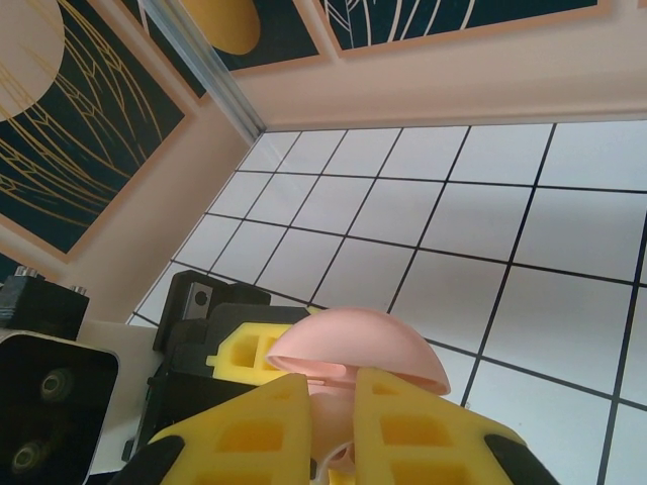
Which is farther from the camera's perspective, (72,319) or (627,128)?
(627,128)

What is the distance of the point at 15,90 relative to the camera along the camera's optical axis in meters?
0.527

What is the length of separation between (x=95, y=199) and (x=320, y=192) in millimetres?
356

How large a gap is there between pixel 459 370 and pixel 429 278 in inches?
4.06

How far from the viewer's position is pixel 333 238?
0.521 m

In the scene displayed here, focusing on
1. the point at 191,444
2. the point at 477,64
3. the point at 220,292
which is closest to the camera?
the point at 191,444

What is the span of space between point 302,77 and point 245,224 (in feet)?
0.858

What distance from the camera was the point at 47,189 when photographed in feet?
1.870

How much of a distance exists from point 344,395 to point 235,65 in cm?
72.8

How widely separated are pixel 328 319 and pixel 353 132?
22.57 inches

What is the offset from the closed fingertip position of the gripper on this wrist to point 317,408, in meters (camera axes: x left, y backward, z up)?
(0.003, -0.001, -0.004)

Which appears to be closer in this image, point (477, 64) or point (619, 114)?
point (619, 114)

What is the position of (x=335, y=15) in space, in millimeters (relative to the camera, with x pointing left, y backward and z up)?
(-16, -529, 308)

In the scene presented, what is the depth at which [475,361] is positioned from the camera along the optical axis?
35.3 centimetres

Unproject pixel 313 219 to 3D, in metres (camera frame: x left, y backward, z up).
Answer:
(0.013, -0.560, 0.038)

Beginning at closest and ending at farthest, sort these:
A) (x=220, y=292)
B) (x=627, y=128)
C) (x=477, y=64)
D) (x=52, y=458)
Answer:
(x=52, y=458)
(x=220, y=292)
(x=627, y=128)
(x=477, y=64)

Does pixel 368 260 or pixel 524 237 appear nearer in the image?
pixel 524 237

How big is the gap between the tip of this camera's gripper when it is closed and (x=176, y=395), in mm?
77

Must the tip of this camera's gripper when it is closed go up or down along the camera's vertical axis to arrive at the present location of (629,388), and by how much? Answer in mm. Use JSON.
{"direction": "down", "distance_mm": 71}

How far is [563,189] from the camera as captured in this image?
0.411 meters

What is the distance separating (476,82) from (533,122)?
8.9 centimetres

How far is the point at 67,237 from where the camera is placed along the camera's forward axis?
599 mm

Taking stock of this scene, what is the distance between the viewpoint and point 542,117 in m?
0.482

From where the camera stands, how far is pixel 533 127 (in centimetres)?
47.5

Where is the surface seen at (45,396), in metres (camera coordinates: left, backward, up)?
(0.073, -0.104, -0.040)

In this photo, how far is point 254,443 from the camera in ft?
0.237

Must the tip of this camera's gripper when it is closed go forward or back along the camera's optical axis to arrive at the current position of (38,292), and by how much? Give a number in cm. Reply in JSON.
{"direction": "forward", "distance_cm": 2.2}
